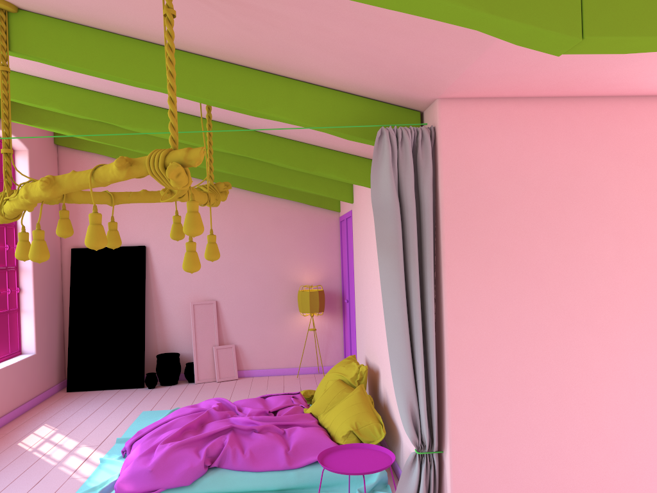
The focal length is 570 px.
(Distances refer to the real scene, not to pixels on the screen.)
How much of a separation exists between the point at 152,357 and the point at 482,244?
23.3 ft

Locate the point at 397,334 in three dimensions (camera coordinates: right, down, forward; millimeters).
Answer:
(427, 502, 3525)

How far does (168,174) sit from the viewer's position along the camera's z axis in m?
2.41

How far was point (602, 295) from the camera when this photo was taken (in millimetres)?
3514

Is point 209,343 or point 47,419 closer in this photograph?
point 47,419

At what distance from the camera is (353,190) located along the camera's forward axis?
7514mm

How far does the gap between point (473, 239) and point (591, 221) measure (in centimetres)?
75

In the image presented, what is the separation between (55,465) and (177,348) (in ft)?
12.0

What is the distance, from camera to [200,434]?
4.98m

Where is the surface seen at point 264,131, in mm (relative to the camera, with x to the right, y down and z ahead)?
(-637, -1197, 5624)

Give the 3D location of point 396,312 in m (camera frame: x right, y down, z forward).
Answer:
(0.42, 0.37, 3.52)

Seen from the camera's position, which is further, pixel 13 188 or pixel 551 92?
pixel 13 188

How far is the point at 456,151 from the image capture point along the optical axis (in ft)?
11.3

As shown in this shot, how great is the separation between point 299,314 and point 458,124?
6347mm

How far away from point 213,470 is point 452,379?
247 cm

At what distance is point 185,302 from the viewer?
30.3 ft

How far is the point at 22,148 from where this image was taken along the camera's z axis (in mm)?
7990

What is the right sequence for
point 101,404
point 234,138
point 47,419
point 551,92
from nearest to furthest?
point 551,92 < point 234,138 < point 47,419 < point 101,404

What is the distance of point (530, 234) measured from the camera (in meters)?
3.48

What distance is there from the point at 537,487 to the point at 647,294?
4.49ft

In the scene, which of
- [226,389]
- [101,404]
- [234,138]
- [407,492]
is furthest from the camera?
[226,389]

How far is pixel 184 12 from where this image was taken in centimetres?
299

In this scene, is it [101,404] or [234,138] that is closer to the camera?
[234,138]
